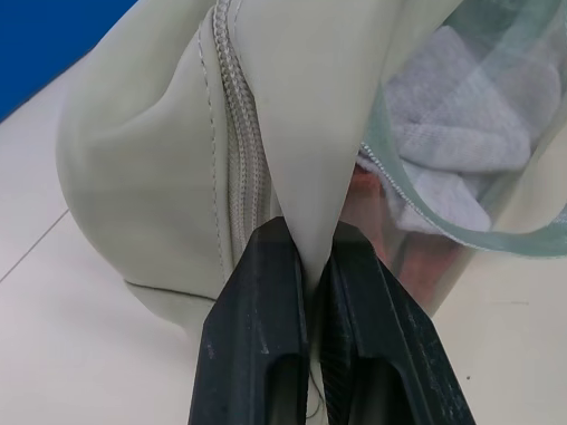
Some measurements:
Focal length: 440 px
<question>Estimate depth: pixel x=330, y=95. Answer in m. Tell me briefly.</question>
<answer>I'd estimate 0.074 meters.</answer>
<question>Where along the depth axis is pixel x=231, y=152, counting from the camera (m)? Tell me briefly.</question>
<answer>I'd estimate 0.095 meters.</answer>
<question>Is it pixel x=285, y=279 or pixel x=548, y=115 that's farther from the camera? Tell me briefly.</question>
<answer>Pixel x=548, y=115, it's more distant.</answer>
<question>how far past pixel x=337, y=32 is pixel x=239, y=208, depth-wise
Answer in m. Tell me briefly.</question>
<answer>Close to 0.027 meters.</answer>
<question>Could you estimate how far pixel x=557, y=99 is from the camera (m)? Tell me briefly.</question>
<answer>The camera is 0.221 meters from pixel x=557, y=99.</answer>
